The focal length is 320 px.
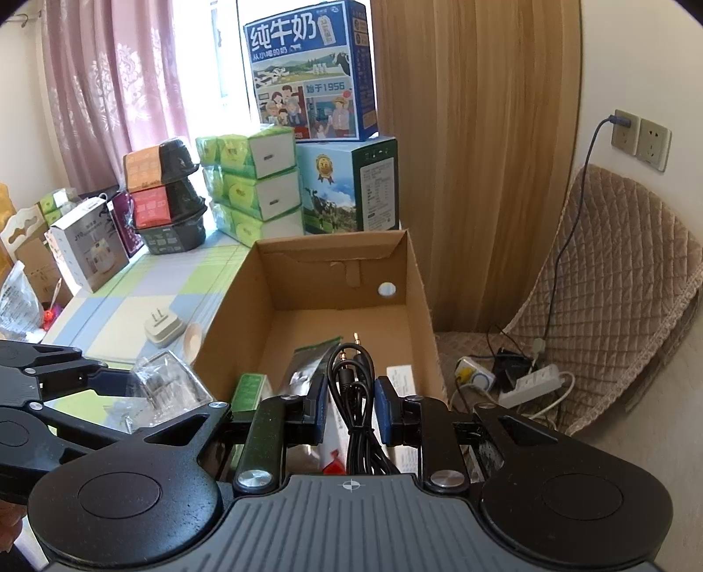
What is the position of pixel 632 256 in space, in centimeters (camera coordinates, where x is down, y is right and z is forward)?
(-8.7, 51.1, 42.9)

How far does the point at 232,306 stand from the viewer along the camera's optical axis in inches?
14.32

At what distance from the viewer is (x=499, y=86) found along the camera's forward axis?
55.2 cm

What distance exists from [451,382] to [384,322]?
14.72 inches

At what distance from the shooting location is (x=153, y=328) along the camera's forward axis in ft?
1.551

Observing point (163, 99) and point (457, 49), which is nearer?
point (457, 49)

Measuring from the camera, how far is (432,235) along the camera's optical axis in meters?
0.803

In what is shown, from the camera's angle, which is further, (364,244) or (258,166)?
(258,166)

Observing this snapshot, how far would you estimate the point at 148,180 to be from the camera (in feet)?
1.914

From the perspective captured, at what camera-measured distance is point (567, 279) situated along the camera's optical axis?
644 mm

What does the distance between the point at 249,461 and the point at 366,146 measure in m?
0.558

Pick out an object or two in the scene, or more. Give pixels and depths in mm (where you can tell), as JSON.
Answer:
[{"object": "green packet", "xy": [248, 390], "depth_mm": 335}, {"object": "coiled black audio cable", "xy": [352, 374]}]

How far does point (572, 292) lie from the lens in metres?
0.626

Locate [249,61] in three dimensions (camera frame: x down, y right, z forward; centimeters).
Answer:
(-48.5, -20.3, 50.3)

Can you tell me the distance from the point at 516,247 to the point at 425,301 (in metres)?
0.652

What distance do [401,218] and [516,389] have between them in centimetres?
48.4

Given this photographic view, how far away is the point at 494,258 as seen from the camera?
84.3 cm

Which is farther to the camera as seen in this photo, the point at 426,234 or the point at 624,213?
the point at 426,234
